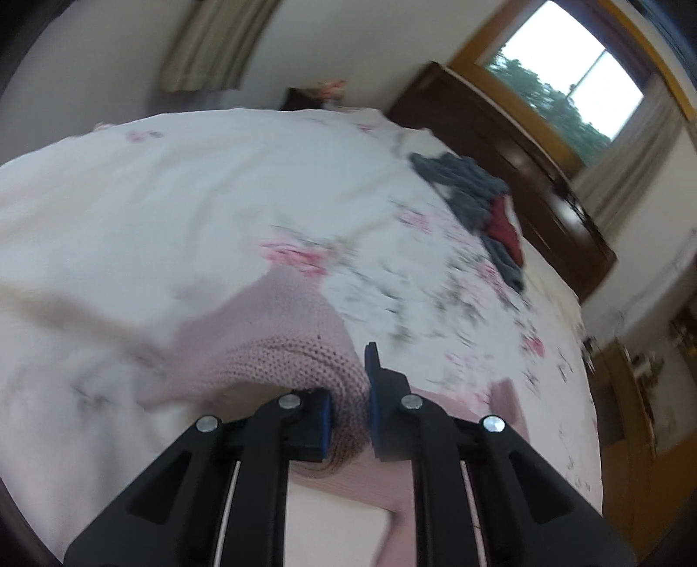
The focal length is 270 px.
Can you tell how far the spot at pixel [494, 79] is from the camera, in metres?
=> 1.113 m
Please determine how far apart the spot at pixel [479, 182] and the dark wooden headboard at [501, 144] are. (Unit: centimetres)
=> 57.8 cm
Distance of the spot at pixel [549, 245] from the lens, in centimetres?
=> 130.3 cm
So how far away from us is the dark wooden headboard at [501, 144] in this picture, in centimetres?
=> 122.2 cm
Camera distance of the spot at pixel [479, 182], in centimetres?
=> 97.2 cm
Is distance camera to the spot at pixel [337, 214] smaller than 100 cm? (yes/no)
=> yes
